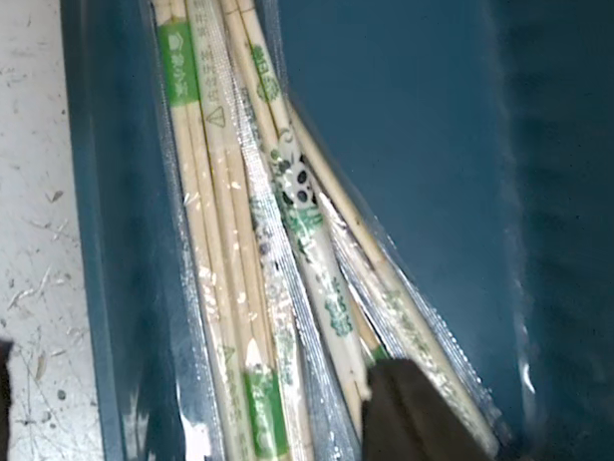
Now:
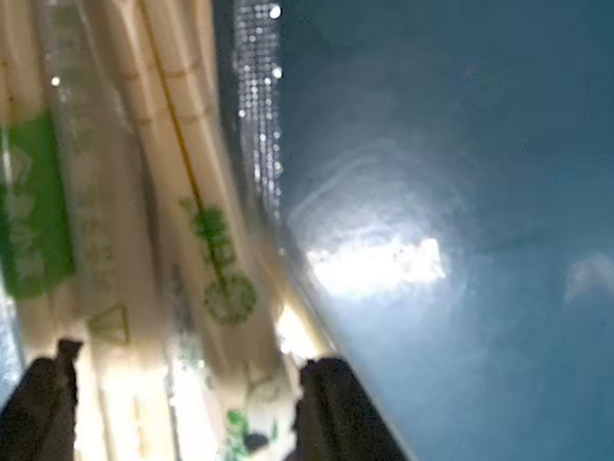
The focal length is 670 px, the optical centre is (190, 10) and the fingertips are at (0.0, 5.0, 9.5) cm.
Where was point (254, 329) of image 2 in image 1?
[277, 105]
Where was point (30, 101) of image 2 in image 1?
[180, 15]
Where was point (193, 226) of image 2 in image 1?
[250, 55]
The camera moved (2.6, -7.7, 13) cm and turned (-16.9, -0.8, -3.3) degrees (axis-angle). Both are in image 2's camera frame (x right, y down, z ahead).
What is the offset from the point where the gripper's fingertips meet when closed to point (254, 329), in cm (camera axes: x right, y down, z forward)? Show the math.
In image 1: (277, 105)
Lens distortion: small
Corrected for the turn = (277, 105) rotated by (16.9, 0.8, 3.3) degrees = (287, -89)
Shift in y = -89 - 329 = -418 px
Pixels from centre = -89 - 10 = -99 px
Depth = (focal length * move down - pixels from centre * move ahead) / shift = (670 * (-7.7) - (-99) * 13) / (-418) = (-5159 - (-1287)) / (-418) = -3872 / (-418) = 9.3 cm
Right of the camera: about 0.9 cm
Down from the camera: about 4.1 cm
Offset = (right, down, depth) - fingertips = (0.9, 4.1, 9.3) - (0.0, 5.0, 9.5) = (0.9, -0.9, -0.2) cm
Between the fingers? yes
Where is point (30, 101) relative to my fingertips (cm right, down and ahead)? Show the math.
In image 1: (180, 15)
Lens distortion: small
Corrected for the turn = (180, 15) rotated by (16.9, 0.8, 3.3) degrees = (195, -188)
Shift in y = -188 - 101 = -289 px
Pixels from centre = -188 - 10 = -198 px
Depth = (focal length * move down - pixels from centre * move ahead) / shift = (670 * (-7.7) - (-198) * 13) / (-289) = (-5159 - (-2574)) / (-289) = -2585 / (-289) = 8.9 cm
Right of the camera = (x - centre x) * depth / focal length = (30 - 190) * 8.9 / 670 = -2.1 cm
Down from the camera = (y - centre y) * depth / focal length = (101 - 10) * 8.9 / 670 = 1.2 cm
Offset = (right, down, depth) - fingertips = (-2.1, 1.2, 8.9) - (0.0, 5.0, 9.5) = (-2.1, -3.8, -0.6) cm
Between the fingers? no
